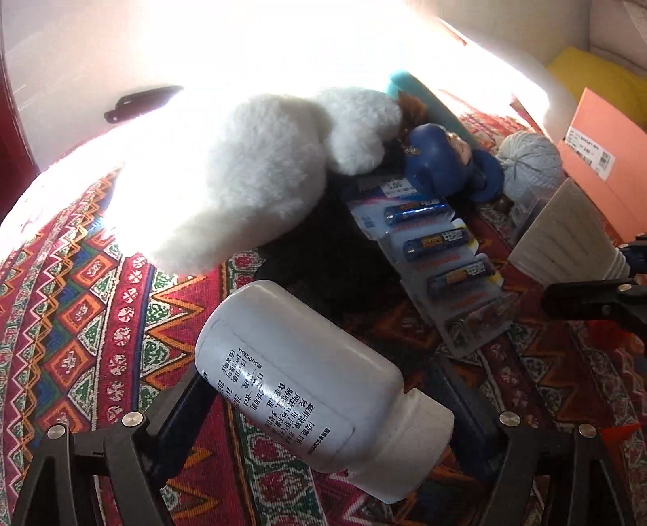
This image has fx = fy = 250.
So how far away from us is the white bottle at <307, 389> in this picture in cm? 6.5 cm
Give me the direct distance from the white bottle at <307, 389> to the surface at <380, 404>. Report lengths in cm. 2.0 cm
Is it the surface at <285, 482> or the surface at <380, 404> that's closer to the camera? The surface at <380, 404>
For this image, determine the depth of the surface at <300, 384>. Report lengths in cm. 6.6 cm
